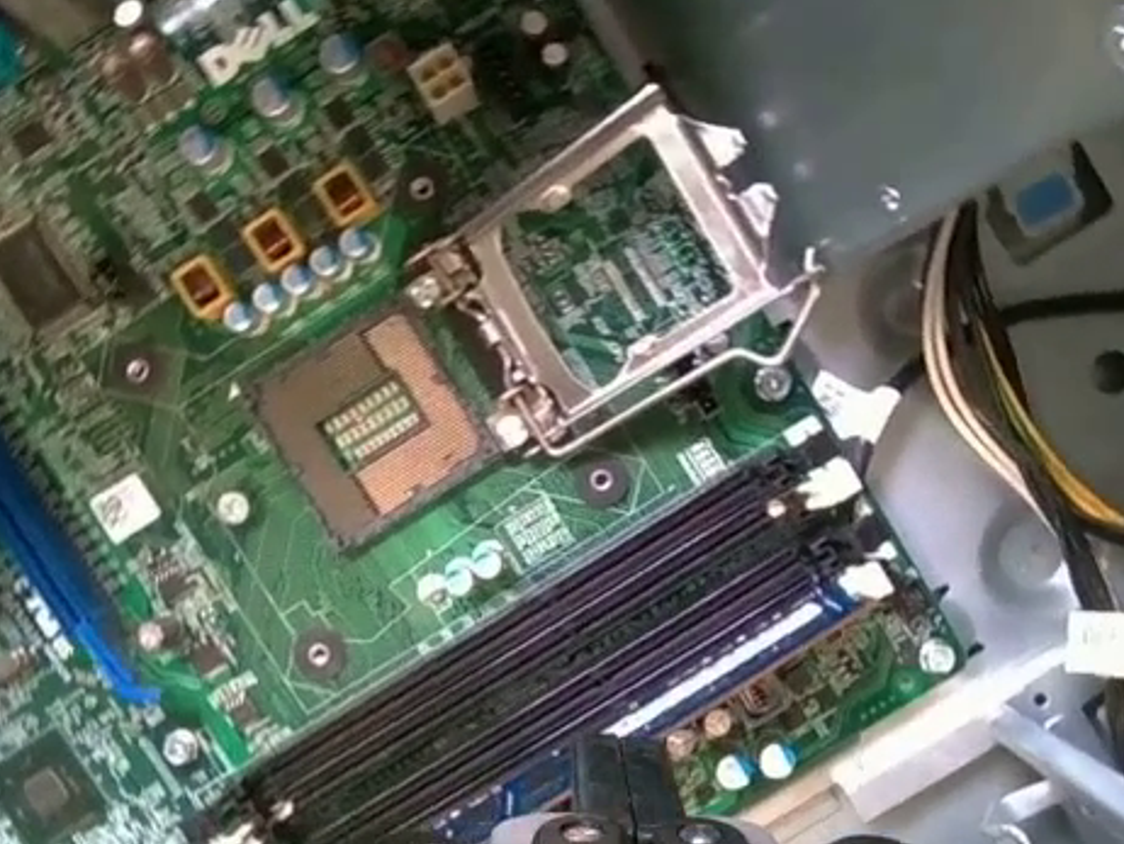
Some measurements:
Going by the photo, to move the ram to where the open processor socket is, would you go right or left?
left
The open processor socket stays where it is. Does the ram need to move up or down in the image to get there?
up
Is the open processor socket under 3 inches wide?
yes
